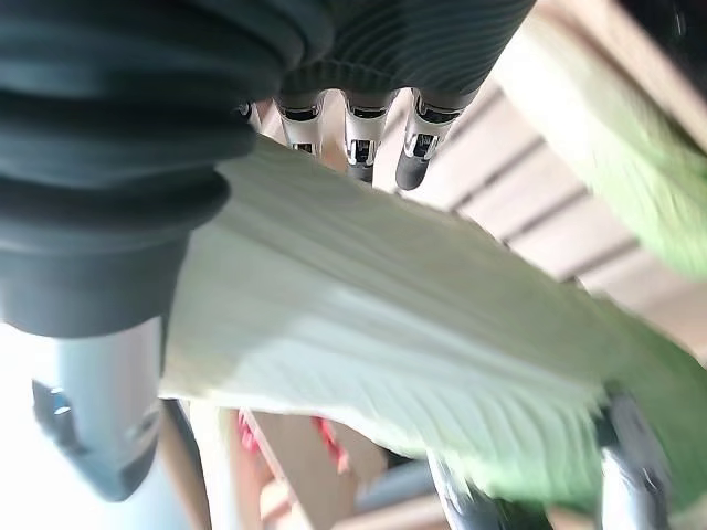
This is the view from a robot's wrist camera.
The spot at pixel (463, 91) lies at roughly 9.6 centimeters from the camera.
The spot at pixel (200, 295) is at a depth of 8.7 centimeters.
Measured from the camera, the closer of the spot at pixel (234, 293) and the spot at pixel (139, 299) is the spot at pixel (139, 299).
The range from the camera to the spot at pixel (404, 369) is 10.7 centimeters.
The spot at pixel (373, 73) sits 8.1 centimeters from the camera.
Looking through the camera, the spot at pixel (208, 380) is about 9.1 centimeters away.
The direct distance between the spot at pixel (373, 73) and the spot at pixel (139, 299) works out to 6.9 centimeters.
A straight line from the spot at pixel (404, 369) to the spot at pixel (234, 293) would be 5.6 centimeters long.
